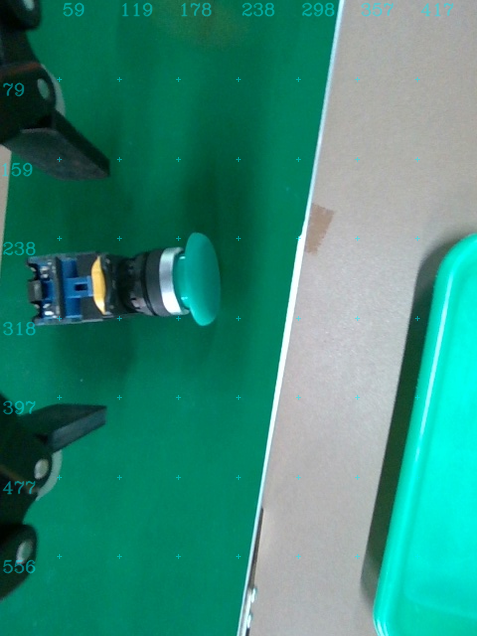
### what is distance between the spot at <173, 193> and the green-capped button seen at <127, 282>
A string stretched from the spot at <173, 193> to the green-capped button seen at <127, 282> would measure 0.055 m.

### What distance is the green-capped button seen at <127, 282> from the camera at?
The green-capped button seen at <127, 282> has a depth from the camera of 0.149 m.

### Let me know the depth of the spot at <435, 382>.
The distance between the camera and the spot at <435, 382> comes out to 0.213 m.

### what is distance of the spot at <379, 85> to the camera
The estimated depth of the spot at <379, 85> from the camera is 0.226 m.

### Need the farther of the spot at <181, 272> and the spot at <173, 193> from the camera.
Comparing how far the spot at <181, 272> and the spot at <173, 193> are from the camera, the farther is the spot at <173, 193>.

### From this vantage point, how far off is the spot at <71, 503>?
The distance between the camera and the spot at <71, 503> comes out to 0.199 m.

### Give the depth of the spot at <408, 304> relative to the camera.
The spot at <408, 304> sits 0.232 m from the camera.

